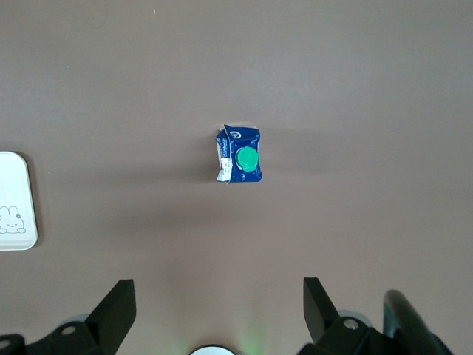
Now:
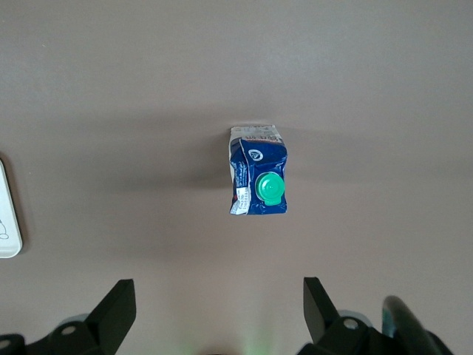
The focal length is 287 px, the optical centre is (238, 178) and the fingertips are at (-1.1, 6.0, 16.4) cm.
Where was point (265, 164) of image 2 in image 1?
[242, 140]
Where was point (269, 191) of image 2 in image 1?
[246, 159]
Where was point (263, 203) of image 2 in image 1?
[242, 169]
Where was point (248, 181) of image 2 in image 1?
[230, 152]
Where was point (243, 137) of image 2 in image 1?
[226, 124]
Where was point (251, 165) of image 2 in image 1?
[232, 140]
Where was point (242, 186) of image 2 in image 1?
[225, 156]
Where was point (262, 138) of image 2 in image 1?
[242, 126]
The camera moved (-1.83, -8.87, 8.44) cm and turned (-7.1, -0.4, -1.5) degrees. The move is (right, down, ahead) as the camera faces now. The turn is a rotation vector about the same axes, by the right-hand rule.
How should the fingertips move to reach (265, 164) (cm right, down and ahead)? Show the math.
Match in image 1: (242, 140)
Lens distortion: small
With the camera's turn undone = (242, 140) rotated by (7.1, 0.4, 1.5) degrees = (246, 103)
Shift in y = 103 - 164 = -61 px
Pixels from centre = 103 - 178 = -75 px
Depth = (focal length * move down - pixels from centre * move ahead) / shift = (287 * (-8.87) - (-75) * 8.44) / (-61) = (-2545.69 - (-633)) / (-61) = -1912.69 / (-61) = 31.4 cm
Right of the camera = (x - centre x) * depth / focal length = (265 - 238) * 31.4 / 287 = 3.0 cm
Down from the camera = (y - centre y) * depth / focal length = (164 - 178) * 31.4 / 287 = -1.5 cm
From the fingertips = (right, down, depth) - fingertips = (3.0, -1.5, 31.4) - (-1.1, 6.0, 16.4) = (4.1, -7.5, 15.0) cm
Between the fingers? no
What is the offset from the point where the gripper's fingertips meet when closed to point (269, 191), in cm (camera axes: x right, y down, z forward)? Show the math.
Match in image 1: (246, 159)
Lens distortion: small
With the camera's turn undone = (246, 159) rotated by (7.1, 0.4, 1.5) degrees = (249, 123)
Shift in y = 123 - 191 = -68 px
Pixels from centre = 123 - 178 = -55 px
Depth = (focal length * move down - pixels from centre * move ahead) / shift = (287 * (-8.87) - (-55) * 8.44) / (-68) = (-2545.69 - (-464.2)) / (-68) = -2081.49 / (-68) = 30.6 cm
Right of the camera = (x - centre x) * depth / focal length = (269 - 238) * 30.6 / 287 = 3.3 cm
Down from the camera = (y - centre y) * depth / focal length = (191 - 178) * 30.6 / 287 = 1.4 cm
From the fingertips = (right, down, depth) - fingertips = (3.3, 1.4, 30.6) - (-1.1, 6.0, 16.4) = (4.4, -4.6, 14.2) cm
Between the fingers? no
